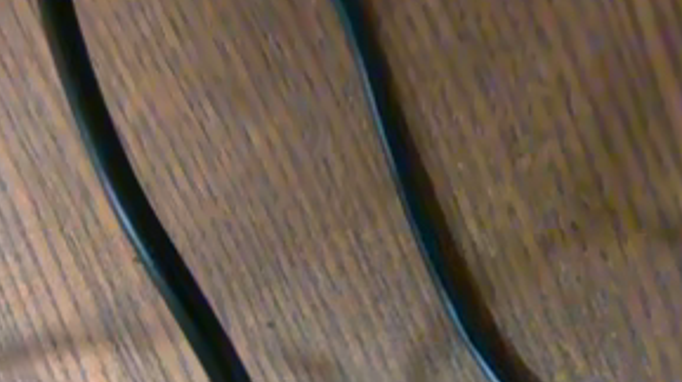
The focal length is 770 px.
Please estimate how far the point at (112, 53) lies from the point at (248, 253).
Options: 28 millimeters | 19 millimeters | 42 millimeters | 13 millimeters
-> 42 millimeters
Give me the depth of the point at (248, 253).
Options: 133 millimeters | 258 millimeters
-> 133 millimeters
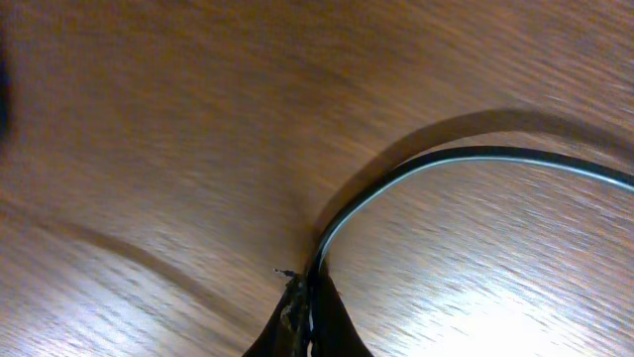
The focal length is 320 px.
Please estimate how far the point at (337, 112) lies from the point at (407, 120).
-> 18 millimeters
Give me the depth of the point at (337, 112).
Options: 223 millimeters | 135 millimeters | 81 millimeters
-> 81 millimeters
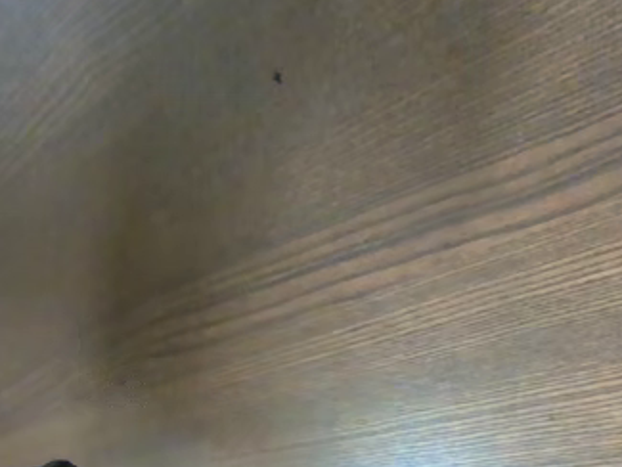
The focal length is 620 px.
Please estimate how far the point at (2, 106) lies from the point at (469, 439).
Options: 399 millimeters | 250 millimeters | 157 millimeters
-> 399 millimeters
Give me the depth of the point at (469, 439).
Options: 161 millimeters | 462 millimeters | 273 millimeters | 95 millimeters
-> 273 millimeters
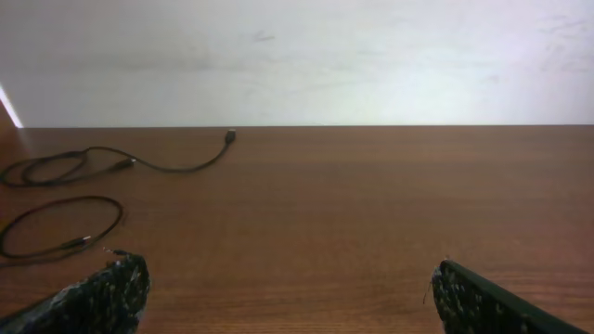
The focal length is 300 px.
Please estimate how far the point at (332, 158) lies from the point at (181, 133).
Options: 594 millimeters | 306 millimeters
-> 306 millimeters
Give me the depth of the point at (162, 26).
Options: 988 millimeters | 530 millimeters
-> 530 millimeters
